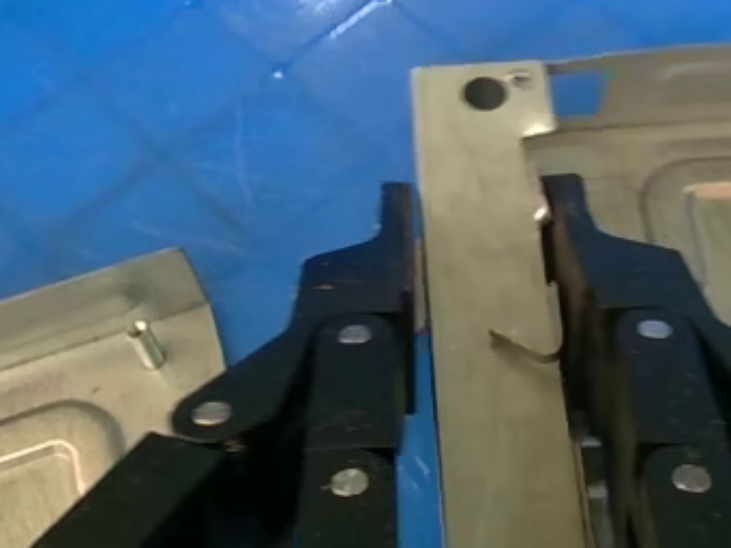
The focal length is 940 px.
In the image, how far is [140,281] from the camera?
0.820 feet

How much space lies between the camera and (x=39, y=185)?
0.29 meters

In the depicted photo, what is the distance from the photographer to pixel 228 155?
290mm

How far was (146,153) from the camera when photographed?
0.29 m

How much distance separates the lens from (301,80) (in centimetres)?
30.1

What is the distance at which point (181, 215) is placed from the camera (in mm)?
281

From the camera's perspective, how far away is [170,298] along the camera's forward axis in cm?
25.5

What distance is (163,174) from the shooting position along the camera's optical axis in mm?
289

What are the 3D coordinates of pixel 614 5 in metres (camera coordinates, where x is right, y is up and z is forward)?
(0.084, 0.091, 0.305)

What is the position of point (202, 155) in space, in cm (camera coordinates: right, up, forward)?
(-5.0, 3.7, 29.1)

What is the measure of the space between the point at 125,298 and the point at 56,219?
51 millimetres

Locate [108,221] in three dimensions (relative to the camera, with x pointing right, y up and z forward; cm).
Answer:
(-7.7, 1.6, 28.3)

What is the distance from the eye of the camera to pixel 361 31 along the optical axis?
30.9 cm
